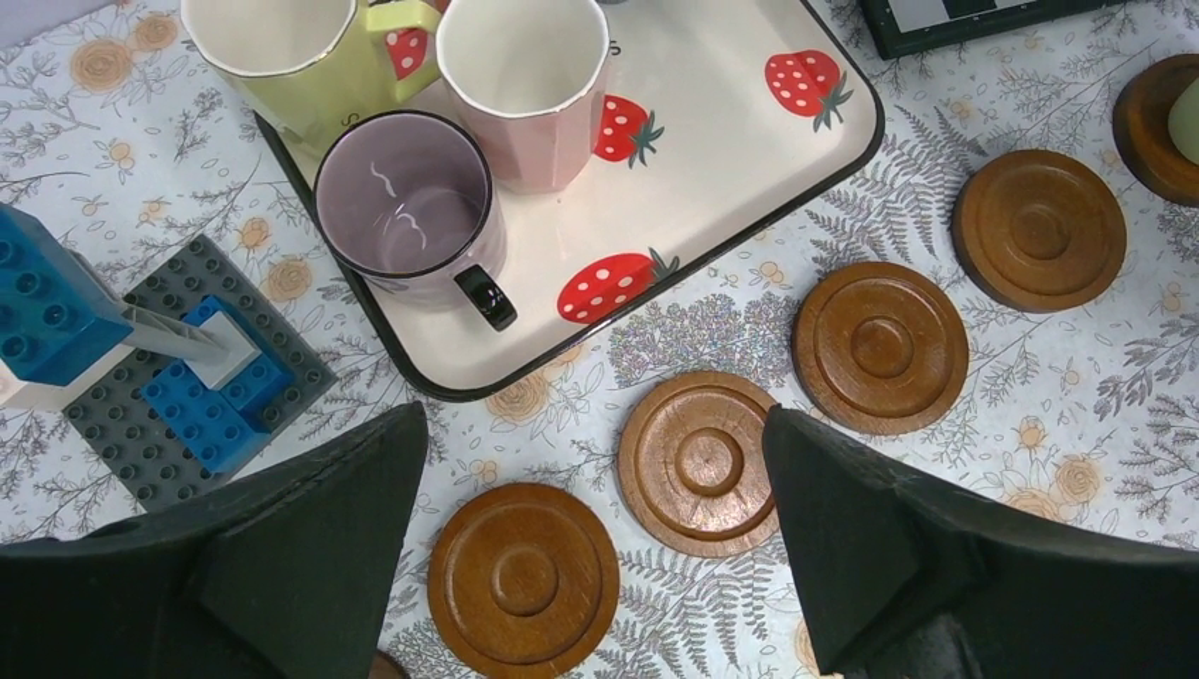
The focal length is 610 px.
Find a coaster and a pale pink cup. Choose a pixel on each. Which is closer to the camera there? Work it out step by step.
Coaster: at (693, 467), depth: about 36.4 cm
Pale pink cup: at (522, 48), depth: about 32.8 cm
Compare the depths: 32.8 < 36.4
Answer: pale pink cup
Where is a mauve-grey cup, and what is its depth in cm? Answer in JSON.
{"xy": [410, 219], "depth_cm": 38.3}
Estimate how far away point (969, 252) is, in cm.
38.9
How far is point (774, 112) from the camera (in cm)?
40.9
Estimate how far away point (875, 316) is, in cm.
38.2
